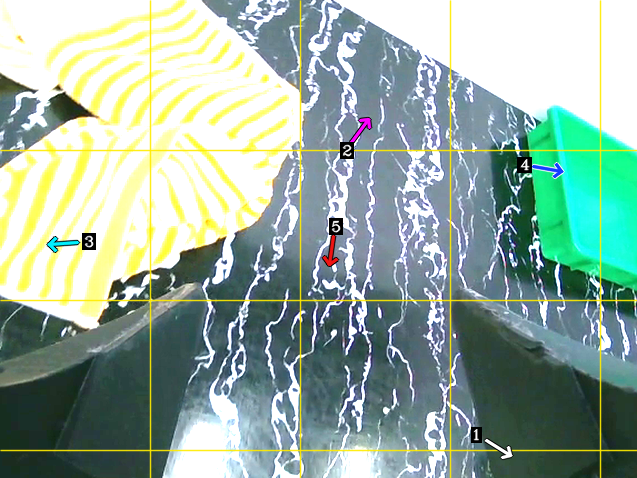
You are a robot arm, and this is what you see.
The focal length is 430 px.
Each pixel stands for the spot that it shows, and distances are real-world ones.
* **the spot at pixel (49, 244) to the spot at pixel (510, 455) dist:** 30.3 centimetres.
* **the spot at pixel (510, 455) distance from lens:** 10.0 centimetres.
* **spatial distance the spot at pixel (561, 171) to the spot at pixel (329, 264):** 38.0 centimetres.
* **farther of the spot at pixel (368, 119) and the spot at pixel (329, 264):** The spot at pixel (368, 119).
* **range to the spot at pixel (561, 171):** 59.1 centimetres.
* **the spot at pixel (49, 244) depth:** 29.5 centimetres.
